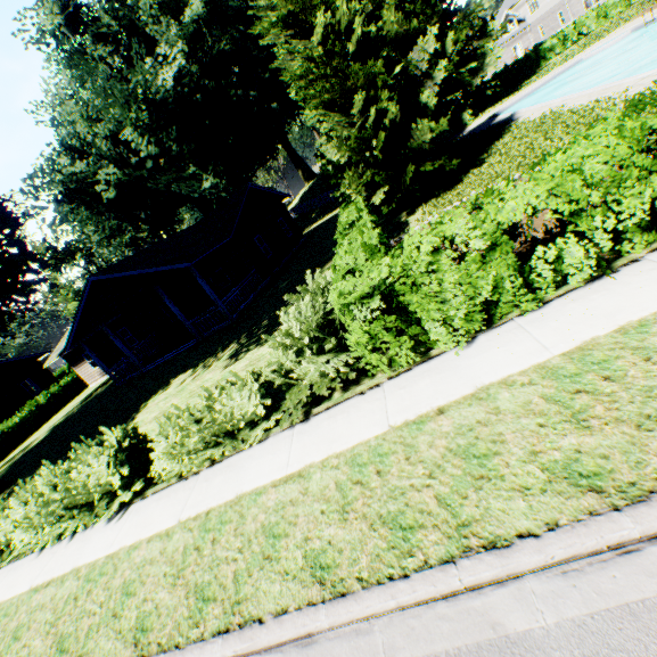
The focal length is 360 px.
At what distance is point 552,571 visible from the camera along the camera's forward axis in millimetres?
2904

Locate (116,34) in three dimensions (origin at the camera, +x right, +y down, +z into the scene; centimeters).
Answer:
(-1566, -2171, 2591)

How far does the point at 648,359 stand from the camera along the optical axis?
378cm

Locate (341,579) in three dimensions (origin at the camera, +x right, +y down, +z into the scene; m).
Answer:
(0.12, 2.48, 3.67)

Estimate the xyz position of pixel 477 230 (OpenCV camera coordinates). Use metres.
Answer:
(2.01, -1.33, 4.97)

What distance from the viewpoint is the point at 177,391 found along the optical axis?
13.6 metres

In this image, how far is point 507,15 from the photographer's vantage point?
51.7 metres

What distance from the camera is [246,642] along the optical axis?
3.68m

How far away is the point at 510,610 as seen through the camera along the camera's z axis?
284 centimetres

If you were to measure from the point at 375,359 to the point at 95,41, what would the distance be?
3702 centimetres

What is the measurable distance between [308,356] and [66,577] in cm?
602

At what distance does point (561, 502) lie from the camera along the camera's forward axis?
314cm

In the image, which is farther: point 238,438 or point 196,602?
point 238,438

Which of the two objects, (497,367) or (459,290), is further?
(459,290)

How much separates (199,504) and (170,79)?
28.5 metres

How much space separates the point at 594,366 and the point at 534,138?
45.4 ft

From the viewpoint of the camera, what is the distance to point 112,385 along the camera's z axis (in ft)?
81.1

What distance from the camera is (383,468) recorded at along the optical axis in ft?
14.9

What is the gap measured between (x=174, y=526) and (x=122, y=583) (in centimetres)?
99

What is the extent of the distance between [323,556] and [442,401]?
7.77ft

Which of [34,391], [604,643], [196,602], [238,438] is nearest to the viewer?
[604,643]

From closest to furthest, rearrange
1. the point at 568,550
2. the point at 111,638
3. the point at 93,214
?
1. the point at 568,550
2. the point at 111,638
3. the point at 93,214

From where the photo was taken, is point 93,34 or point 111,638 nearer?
point 111,638
